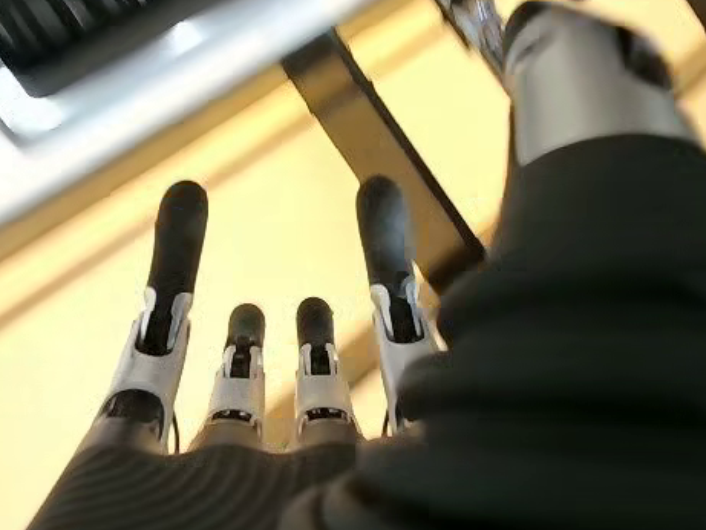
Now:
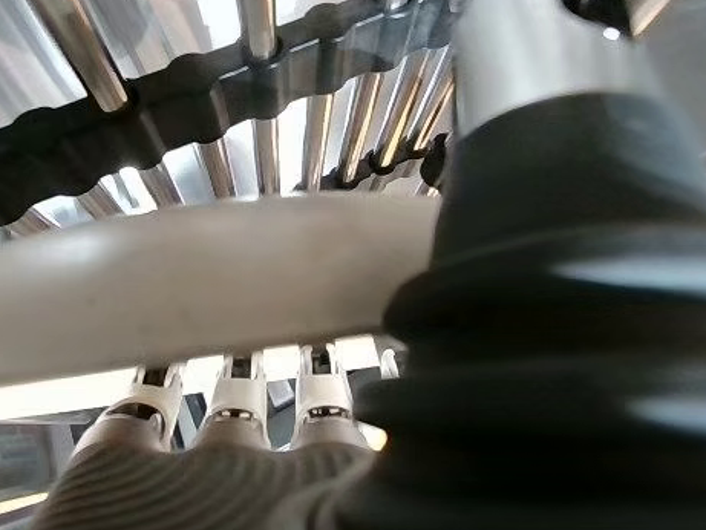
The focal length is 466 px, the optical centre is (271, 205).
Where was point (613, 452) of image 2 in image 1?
on the gripper
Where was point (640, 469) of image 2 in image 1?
on the gripper
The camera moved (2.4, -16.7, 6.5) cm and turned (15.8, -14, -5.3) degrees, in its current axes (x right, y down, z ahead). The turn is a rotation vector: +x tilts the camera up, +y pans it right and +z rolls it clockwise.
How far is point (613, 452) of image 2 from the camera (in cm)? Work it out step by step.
In image 1: it moves with the camera, so can't triangulate
Estimated depth ≈ 4.1 cm
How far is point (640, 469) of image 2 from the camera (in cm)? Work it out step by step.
In image 1: it moves with the camera, so can't triangulate
Estimated depth ≈ 4.1 cm
